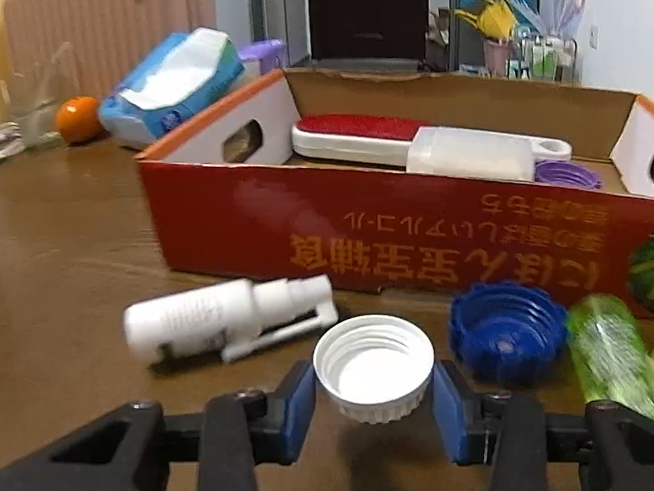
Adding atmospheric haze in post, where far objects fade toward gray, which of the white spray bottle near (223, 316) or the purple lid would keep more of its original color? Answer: the white spray bottle
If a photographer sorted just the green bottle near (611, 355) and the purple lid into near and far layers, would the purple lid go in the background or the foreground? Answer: the background
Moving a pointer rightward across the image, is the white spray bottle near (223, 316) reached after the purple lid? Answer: no
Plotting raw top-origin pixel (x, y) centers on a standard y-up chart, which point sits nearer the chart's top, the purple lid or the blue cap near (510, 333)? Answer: the blue cap
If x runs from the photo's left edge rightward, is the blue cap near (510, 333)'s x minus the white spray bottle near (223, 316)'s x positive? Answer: yes
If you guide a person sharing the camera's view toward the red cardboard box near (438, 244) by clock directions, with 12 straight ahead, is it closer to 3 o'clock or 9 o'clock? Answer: 3 o'clock
